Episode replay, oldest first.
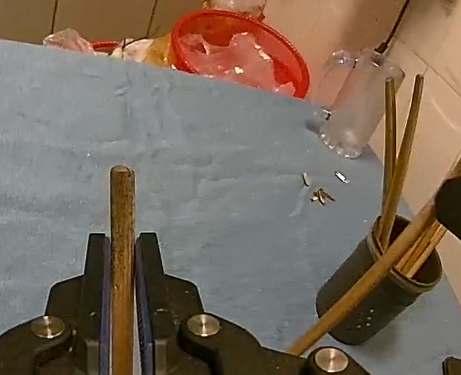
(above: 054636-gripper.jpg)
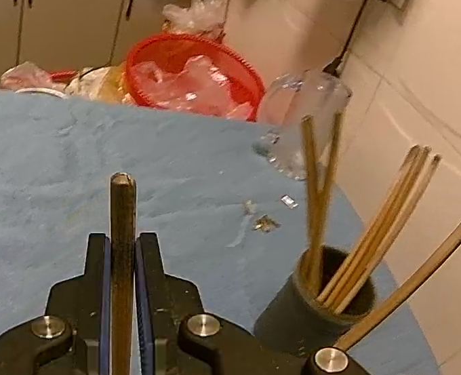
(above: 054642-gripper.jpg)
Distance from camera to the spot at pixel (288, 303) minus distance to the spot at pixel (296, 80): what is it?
-23.3 centimeters
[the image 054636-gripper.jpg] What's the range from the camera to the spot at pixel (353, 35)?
91.7 centimeters
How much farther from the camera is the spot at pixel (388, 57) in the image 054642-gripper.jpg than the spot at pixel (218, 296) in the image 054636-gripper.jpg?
35.8 centimeters
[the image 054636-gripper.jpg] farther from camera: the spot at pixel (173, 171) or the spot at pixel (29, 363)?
the spot at pixel (173, 171)
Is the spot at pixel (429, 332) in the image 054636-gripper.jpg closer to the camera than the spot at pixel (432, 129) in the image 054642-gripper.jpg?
yes
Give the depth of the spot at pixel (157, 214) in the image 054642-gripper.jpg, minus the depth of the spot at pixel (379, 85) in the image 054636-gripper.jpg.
-8.6 centimeters
